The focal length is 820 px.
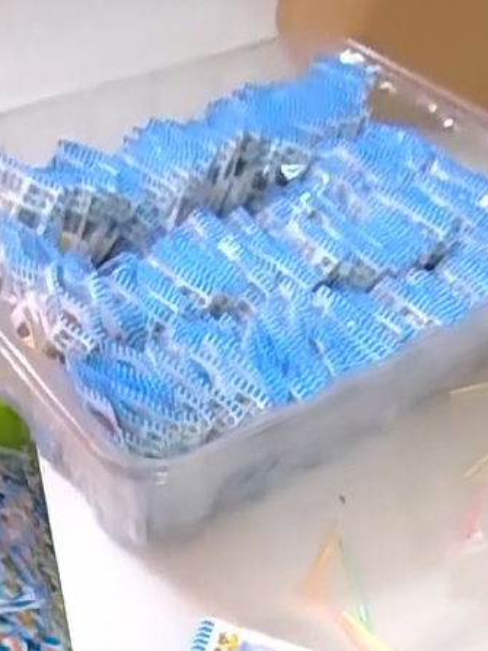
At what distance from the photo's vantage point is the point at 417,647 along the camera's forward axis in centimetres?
47.9

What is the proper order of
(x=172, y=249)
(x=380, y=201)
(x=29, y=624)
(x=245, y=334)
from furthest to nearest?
(x=29, y=624) → (x=380, y=201) → (x=172, y=249) → (x=245, y=334)

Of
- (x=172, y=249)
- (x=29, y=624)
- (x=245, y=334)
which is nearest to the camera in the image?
(x=245, y=334)

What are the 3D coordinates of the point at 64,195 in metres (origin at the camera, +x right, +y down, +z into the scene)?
(-0.127, -0.089, 0.590)

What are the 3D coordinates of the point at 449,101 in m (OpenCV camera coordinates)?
(0.154, -0.166, 0.697)

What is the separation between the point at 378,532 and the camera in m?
0.530

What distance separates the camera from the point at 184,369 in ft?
1.540

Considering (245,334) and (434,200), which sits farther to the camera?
(434,200)

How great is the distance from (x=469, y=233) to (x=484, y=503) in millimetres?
209

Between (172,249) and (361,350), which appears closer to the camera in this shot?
(361,350)

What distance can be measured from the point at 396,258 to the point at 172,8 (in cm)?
63.5

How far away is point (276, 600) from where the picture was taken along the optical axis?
49.9 cm

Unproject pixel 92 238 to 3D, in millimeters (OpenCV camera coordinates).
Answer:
(-112, -62, 613)

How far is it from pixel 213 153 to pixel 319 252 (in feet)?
0.408

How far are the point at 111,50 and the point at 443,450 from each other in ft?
2.504

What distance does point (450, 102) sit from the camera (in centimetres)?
69.7

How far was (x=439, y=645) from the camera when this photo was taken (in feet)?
1.581

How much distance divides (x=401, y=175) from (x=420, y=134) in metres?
0.044

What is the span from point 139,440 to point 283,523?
0.136 meters

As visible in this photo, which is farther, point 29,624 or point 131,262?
point 29,624

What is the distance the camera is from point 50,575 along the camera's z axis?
3.503 ft

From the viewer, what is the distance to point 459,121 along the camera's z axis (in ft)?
2.276

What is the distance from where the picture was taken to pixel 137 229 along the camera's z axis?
630mm
